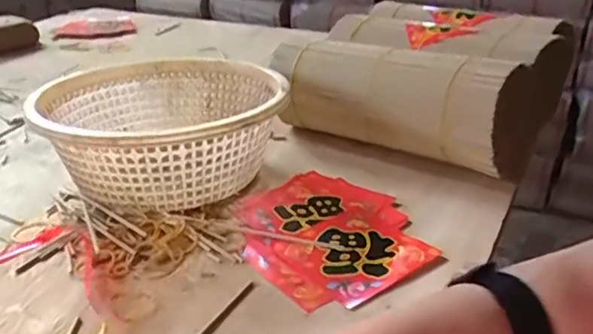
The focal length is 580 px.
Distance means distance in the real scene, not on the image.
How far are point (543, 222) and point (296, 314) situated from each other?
185.2 centimetres

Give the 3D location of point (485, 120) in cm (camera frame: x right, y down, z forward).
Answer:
(19.4, -4.8, 59.3)

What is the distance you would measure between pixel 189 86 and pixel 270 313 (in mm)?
397

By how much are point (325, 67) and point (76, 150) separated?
32.6cm

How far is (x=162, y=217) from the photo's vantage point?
58.1cm

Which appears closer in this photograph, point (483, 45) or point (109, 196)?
point (109, 196)

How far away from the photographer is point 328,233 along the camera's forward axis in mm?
557

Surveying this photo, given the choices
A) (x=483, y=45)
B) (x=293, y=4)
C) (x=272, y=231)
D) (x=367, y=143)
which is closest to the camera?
(x=272, y=231)

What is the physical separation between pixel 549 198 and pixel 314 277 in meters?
1.828

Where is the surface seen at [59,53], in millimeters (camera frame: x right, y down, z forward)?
(-485, -234, 1183)

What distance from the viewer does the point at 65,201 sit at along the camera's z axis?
0.634 meters

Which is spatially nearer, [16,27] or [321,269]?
[321,269]

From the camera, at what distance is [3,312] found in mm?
476

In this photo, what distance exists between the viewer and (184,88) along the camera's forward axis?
768 millimetres

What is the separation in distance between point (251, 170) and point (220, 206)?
0.181 feet

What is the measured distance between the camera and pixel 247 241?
1.823ft

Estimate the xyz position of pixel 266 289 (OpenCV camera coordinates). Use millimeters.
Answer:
(-25, 105, 491)

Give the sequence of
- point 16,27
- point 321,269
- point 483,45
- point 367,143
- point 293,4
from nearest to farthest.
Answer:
point 321,269
point 367,143
point 483,45
point 16,27
point 293,4

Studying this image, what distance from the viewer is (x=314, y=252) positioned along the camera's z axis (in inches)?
20.90

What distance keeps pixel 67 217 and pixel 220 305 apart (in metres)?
0.228

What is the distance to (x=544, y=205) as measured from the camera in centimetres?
206.0

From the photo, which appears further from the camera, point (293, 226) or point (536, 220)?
point (536, 220)

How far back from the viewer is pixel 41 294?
49.5 cm
